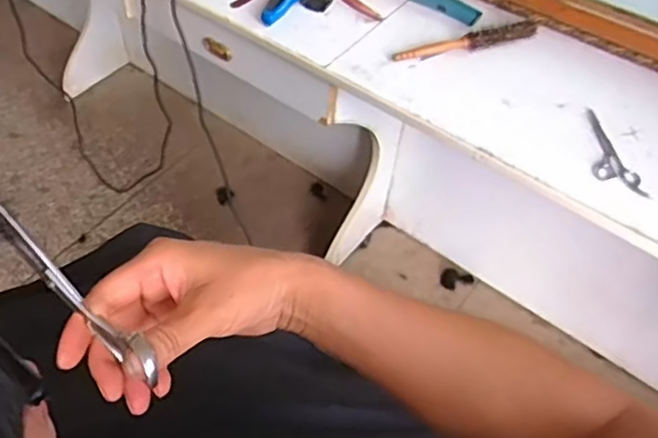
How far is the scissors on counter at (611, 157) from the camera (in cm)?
90.4
